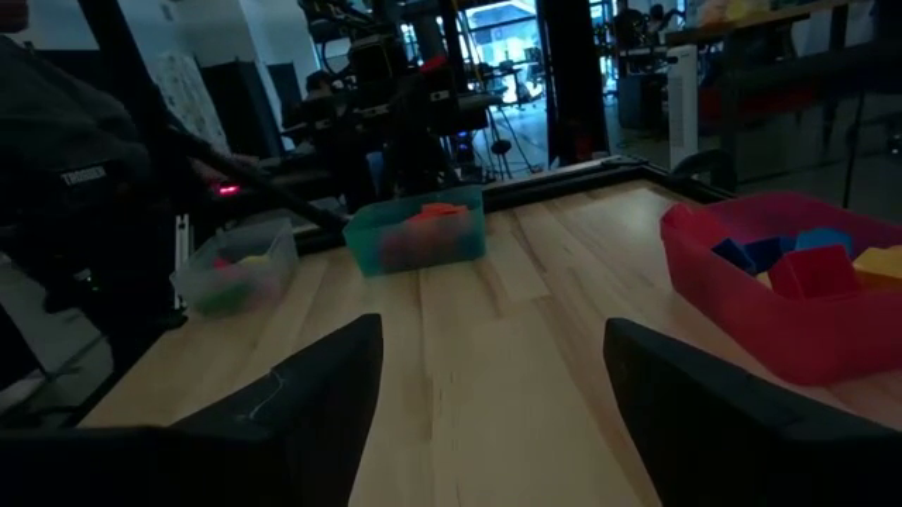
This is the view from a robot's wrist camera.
The approach depth from the fingertips to the orange block @ (878, 262) is about 175 millimetres.
The range from the camera to the blue block @ (727, 248) is 366 millimetres.
